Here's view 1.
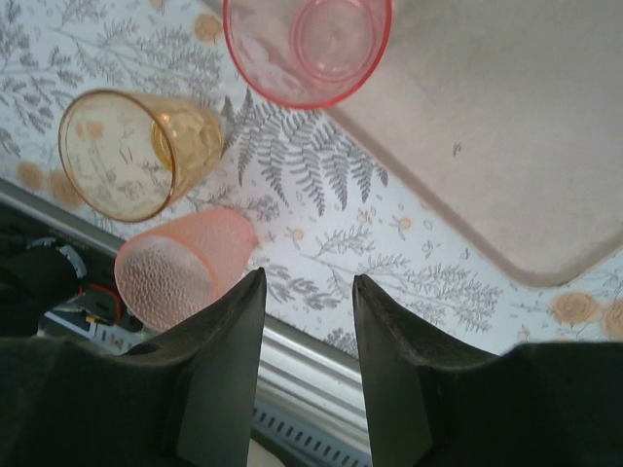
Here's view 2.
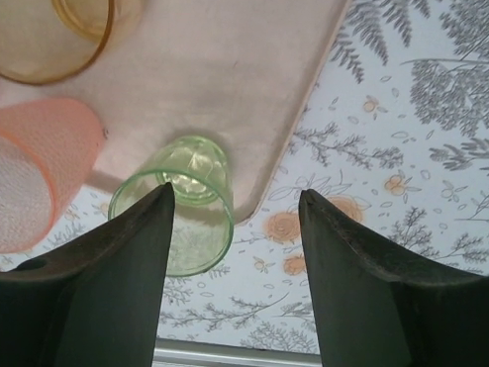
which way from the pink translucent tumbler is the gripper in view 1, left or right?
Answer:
right
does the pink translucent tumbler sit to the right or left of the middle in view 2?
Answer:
left
